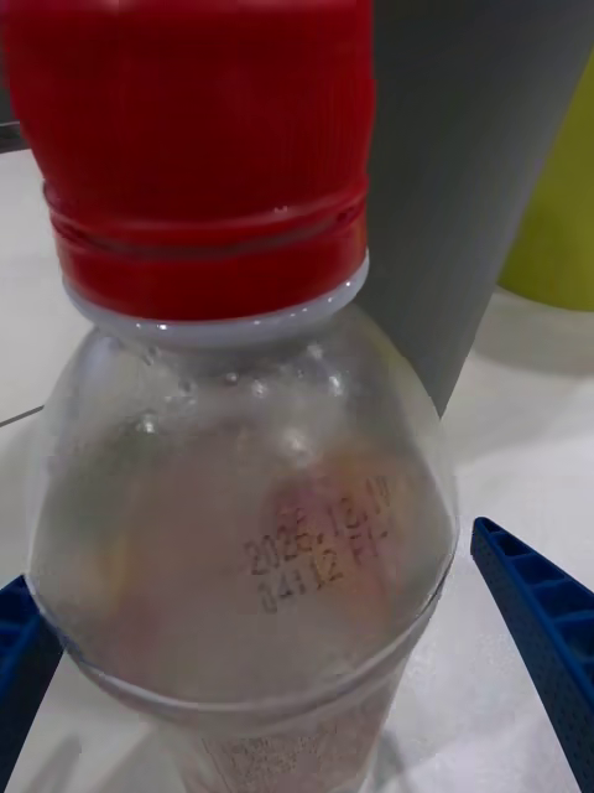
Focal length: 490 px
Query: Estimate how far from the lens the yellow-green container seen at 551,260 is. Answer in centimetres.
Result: 36.4
